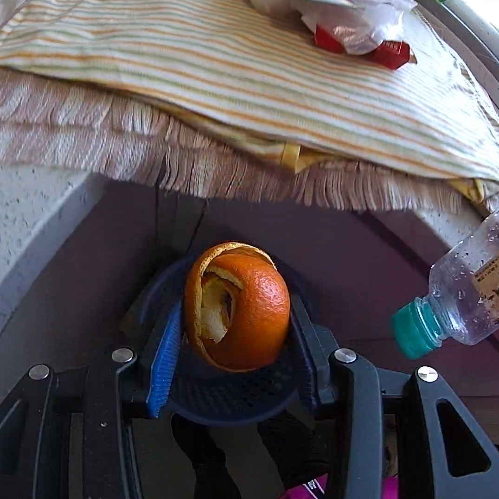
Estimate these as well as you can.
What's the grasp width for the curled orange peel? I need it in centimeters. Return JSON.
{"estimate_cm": 3.9}
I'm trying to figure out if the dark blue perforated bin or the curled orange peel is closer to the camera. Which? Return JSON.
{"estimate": "curled orange peel"}
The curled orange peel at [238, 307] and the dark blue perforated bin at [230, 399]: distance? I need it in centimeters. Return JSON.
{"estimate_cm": 37.5}
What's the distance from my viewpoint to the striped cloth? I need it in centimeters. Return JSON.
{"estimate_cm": 14.1}
